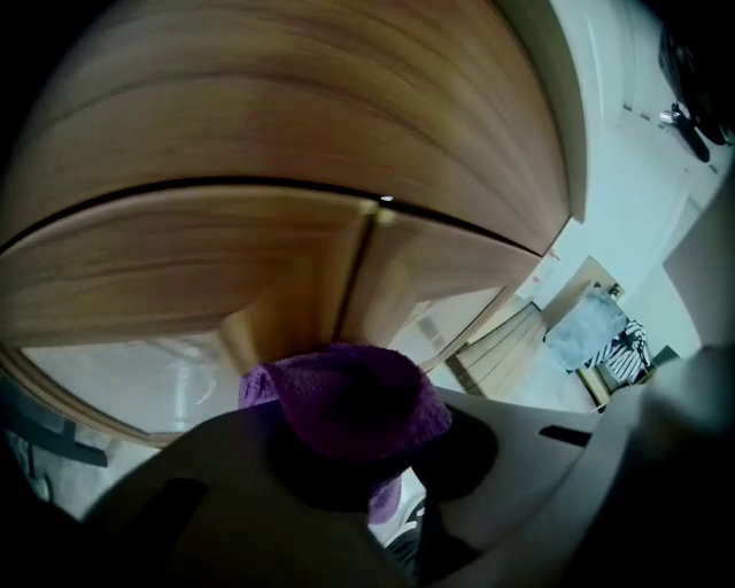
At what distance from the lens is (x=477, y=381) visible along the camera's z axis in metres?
0.711

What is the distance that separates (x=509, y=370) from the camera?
82.6cm

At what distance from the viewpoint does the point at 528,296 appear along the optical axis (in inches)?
56.34

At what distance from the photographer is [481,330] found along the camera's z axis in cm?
82.9
